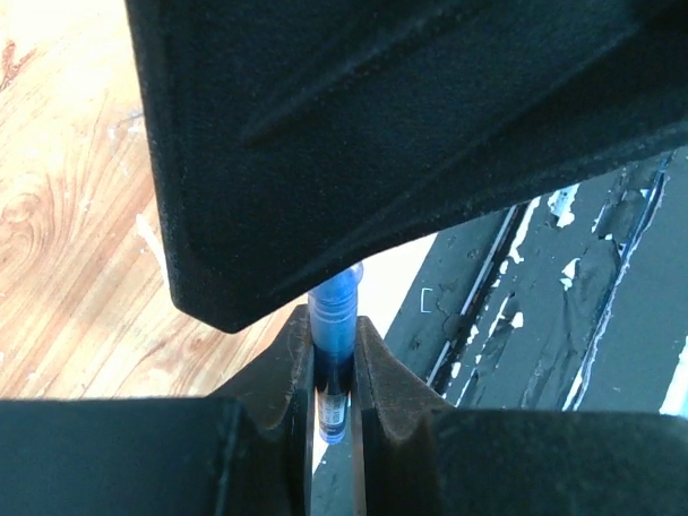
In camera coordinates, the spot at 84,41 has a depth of 21.3 cm.
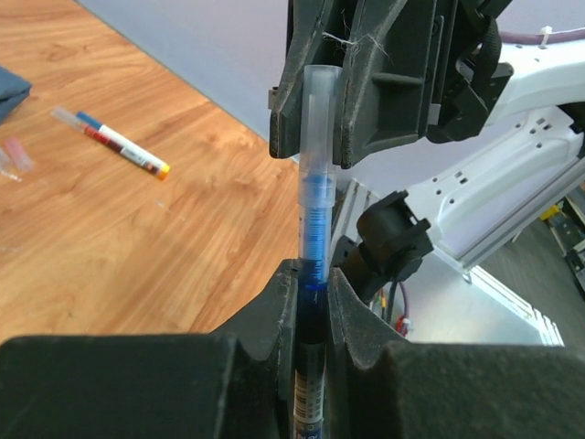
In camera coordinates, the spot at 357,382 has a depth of 4.6 cm.
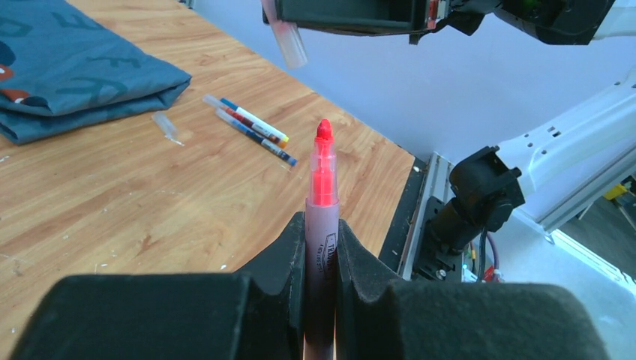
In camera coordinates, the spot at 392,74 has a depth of 72.2 cm.
